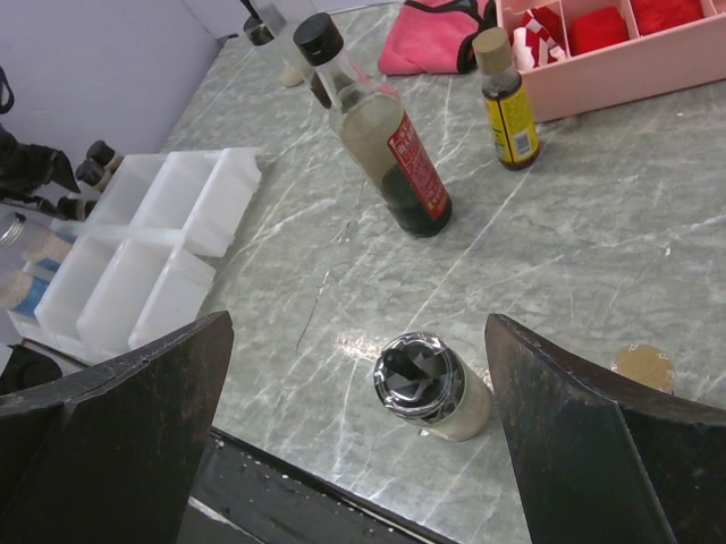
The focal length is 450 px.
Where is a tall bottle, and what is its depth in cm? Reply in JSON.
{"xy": [371, 124], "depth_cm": 36.3}
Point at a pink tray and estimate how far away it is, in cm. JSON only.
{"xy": [682, 57], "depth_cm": 40.4}
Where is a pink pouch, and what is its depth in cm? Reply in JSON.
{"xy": [432, 34], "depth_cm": 62.4}
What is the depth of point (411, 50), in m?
0.63
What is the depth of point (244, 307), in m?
0.57
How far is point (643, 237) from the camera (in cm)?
39.5
